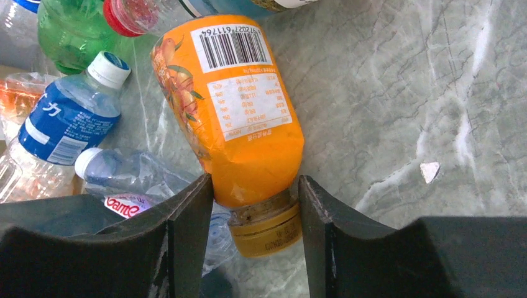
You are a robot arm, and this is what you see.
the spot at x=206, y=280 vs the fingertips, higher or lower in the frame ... lower
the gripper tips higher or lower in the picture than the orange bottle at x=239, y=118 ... lower
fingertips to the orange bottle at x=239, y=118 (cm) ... 4
